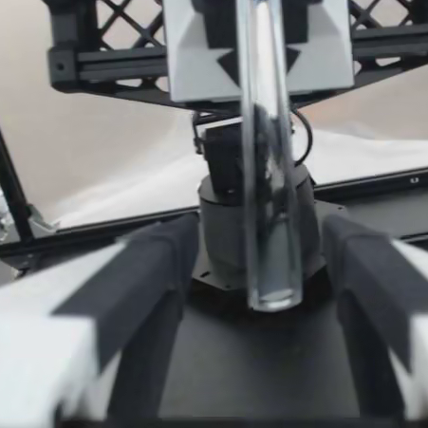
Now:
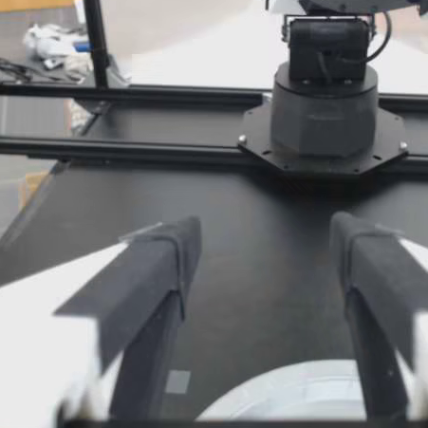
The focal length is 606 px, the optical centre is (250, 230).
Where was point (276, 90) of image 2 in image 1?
[203, 206]
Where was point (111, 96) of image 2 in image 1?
[38, 247]
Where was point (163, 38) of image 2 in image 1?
[84, 176]
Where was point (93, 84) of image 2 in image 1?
[17, 238]
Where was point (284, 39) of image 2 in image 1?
[198, 151]
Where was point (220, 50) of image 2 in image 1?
[146, 177]
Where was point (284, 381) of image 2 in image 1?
out of view
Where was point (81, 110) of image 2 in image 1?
[8, 269]
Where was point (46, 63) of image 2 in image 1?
[1, 222]
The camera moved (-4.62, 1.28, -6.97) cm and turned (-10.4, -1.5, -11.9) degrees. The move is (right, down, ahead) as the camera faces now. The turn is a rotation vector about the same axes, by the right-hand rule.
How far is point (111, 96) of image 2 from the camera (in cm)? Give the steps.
In image 1: (38, 247)
Lens distortion: small
Without the rotation = (38, 247) rotated by (10.4, 1.5, 11.9) degrees = (64, 94)
Disparity in x = 64 - 111 = -47 px
Pixels from centre = 64 - 250 = -186 px
Depth = (focal length · move right - pixels from centre · move ahead) / disparity = (606 · (-4.62) - (-186) · (-6.97)) / (-47) = (-2799.72 - 1296.42) / (-47) = -4096.14 / (-47) = 87.2 cm
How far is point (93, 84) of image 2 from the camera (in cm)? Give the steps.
In image 1: (17, 238)
Lens distortion: small
Without the rotation = (17, 238) rotated by (10.4, 1.5, 11.9) degrees = (45, 81)
Disparity in x = 45 - 93 = -48 px
Pixels from centre = 45 - 250 = -205 px
Depth = (focal length · move right - pixels from centre · move ahead) / disparity = (606 · (-4.62) - (-205) · (-6.97)) / (-48) = (-2799.72 - 1428.85) / (-48) = -4228.57 / (-48) = 88.1 cm
